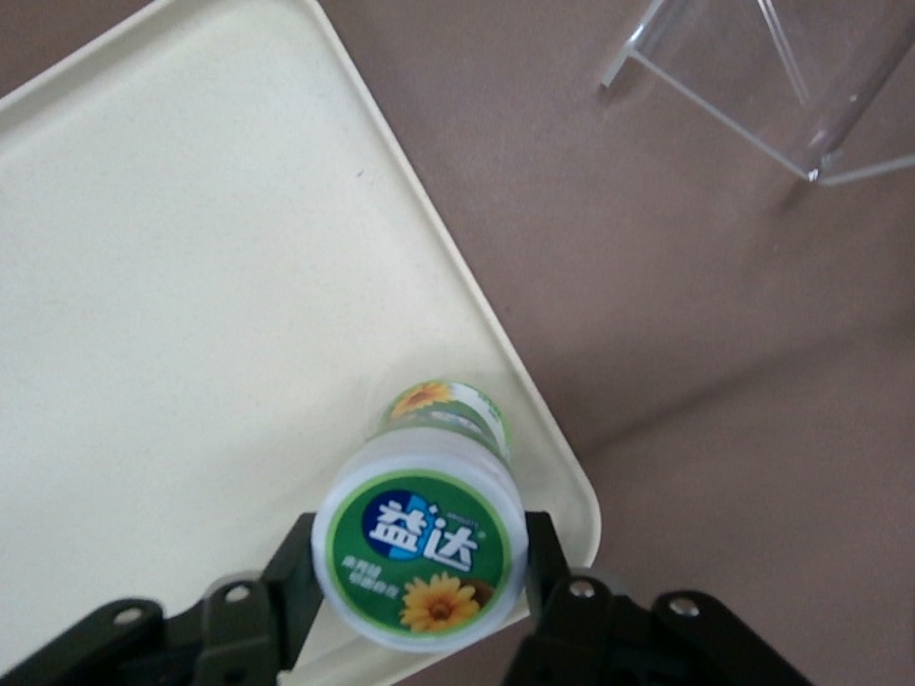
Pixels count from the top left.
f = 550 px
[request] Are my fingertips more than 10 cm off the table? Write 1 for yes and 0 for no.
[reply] 0.
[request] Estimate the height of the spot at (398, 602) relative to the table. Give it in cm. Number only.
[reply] 8.5
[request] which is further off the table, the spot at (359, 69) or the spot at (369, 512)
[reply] spot at (369, 512)
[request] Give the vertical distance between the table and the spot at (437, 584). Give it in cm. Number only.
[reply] 8.5
